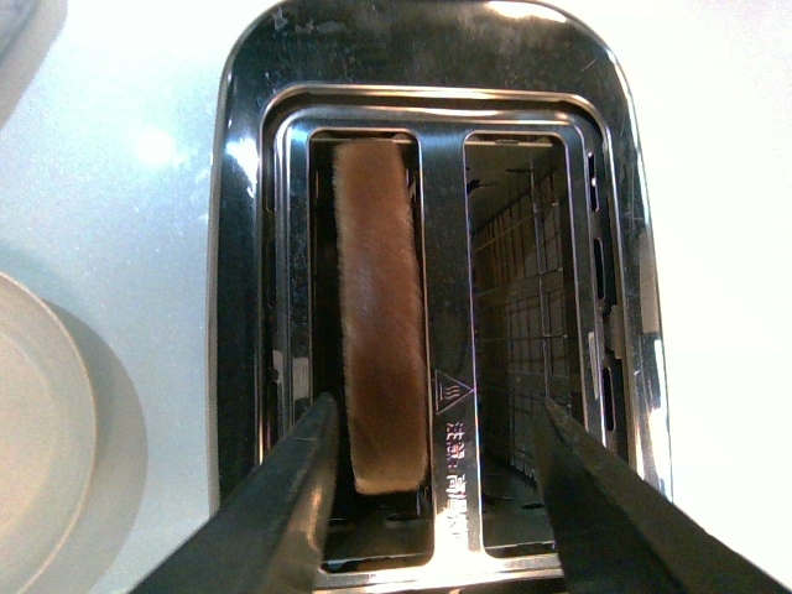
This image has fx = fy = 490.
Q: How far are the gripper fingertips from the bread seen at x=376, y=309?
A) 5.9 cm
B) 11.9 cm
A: A) 5.9 cm
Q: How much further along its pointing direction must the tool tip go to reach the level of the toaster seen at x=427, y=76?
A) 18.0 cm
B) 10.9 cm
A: B) 10.9 cm
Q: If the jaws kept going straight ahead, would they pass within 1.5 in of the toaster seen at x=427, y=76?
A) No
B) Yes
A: A) No
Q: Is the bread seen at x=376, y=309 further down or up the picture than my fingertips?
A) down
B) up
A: B) up
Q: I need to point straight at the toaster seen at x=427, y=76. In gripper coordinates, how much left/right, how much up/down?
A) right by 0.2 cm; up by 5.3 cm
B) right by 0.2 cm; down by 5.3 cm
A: A) right by 0.2 cm; up by 5.3 cm
